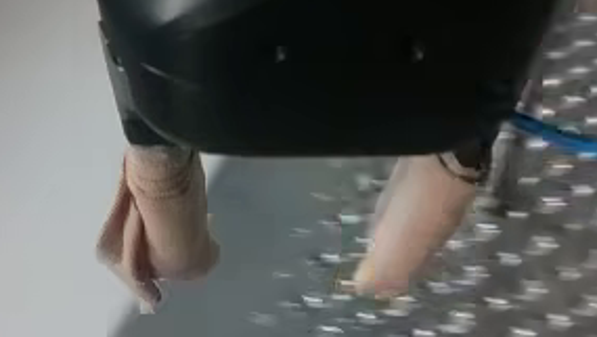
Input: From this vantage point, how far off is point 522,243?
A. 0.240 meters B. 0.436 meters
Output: A
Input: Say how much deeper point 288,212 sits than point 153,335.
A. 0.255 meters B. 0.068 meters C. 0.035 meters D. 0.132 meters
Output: C
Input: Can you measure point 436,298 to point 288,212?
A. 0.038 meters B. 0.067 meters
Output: B
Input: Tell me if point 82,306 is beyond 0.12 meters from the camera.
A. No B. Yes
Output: B
